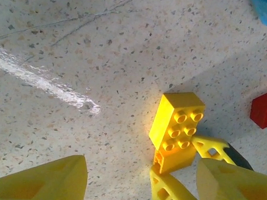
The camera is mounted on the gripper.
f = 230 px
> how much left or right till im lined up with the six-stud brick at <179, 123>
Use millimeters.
Maybe 31 millimeters right.
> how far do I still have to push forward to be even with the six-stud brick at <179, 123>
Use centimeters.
About 8.6 centimeters.
